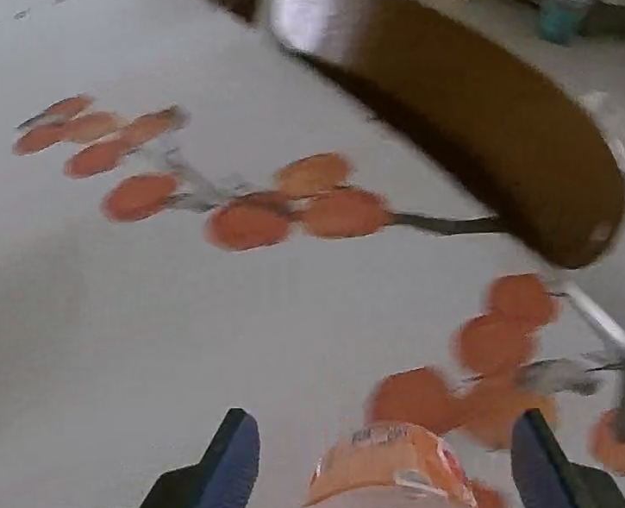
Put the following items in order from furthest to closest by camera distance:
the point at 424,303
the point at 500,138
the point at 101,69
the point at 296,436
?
the point at 101,69 > the point at 500,138 > the point at 424,303 > the point at 296,436

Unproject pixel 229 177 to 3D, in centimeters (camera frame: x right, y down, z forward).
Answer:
(-6.7, -6.2, 42.1)

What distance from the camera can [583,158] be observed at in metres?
0.356

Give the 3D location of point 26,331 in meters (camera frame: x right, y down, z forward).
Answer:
(-0.195, 0.047, 0.321)

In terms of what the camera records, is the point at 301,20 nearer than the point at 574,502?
No

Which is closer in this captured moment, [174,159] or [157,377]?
[157,377]

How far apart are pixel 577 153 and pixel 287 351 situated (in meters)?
0.256

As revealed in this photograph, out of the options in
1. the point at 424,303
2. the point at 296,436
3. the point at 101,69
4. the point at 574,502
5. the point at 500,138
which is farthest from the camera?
the point at 101,69

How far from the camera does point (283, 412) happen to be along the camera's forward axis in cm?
28.6

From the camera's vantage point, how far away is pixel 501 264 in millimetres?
361

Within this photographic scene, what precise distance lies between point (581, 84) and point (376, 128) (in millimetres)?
2074

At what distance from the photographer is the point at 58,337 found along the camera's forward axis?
318 mm

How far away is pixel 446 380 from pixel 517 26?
2686mm

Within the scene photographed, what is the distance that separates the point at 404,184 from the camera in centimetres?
41.8

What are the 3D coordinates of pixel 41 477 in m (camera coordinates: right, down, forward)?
(-0.158, 0.121, 0.255)

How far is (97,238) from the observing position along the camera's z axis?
0.376m

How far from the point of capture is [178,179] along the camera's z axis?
419mm

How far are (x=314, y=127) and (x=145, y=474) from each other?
0.325 m

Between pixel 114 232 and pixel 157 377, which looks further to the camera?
pixel 114 232

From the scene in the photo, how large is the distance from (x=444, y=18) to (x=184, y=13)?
37.0 cm

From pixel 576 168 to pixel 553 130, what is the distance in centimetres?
4.0

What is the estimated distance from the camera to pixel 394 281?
349 millimetres

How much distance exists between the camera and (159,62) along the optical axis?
56.1cm
